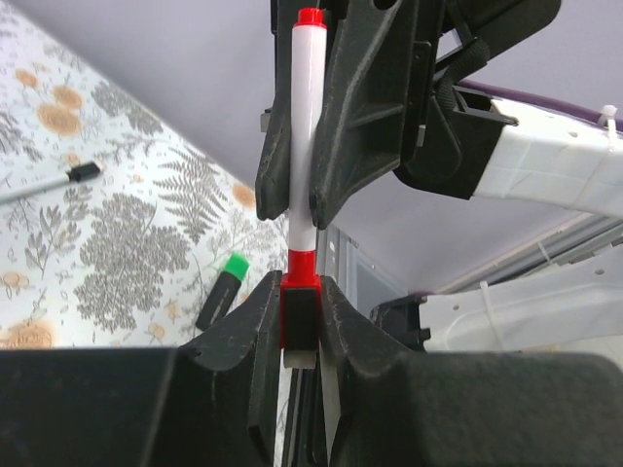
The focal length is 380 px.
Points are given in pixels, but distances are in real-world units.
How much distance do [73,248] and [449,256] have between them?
601 millimetres

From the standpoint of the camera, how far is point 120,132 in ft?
1.422

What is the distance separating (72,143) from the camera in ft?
1.249

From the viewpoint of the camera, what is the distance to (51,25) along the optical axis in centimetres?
48.1

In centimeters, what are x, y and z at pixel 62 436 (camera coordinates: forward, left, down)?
(2.9, 1.9, 1.5)

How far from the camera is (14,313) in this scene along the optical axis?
0.887 feet

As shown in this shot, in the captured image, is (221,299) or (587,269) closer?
(587,269)

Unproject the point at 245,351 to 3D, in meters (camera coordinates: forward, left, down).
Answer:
(0.074, 0.011, 0.022)

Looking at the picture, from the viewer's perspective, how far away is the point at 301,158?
11.3 cm

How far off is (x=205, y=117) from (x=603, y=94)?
527 mm

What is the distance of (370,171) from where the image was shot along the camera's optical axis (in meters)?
0.151

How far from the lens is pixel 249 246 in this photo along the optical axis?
49.0cm

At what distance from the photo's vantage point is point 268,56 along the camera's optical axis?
494 mm

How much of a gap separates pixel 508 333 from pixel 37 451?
0.373m

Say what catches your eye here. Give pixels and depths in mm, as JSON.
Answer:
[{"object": "white pen", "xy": [303, 136], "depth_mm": 113}]

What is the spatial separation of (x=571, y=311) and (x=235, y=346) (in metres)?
0.333

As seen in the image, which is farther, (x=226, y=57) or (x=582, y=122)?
(x=226, y=57)

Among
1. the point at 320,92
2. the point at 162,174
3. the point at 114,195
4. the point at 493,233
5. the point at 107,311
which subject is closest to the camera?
the point at 320,92
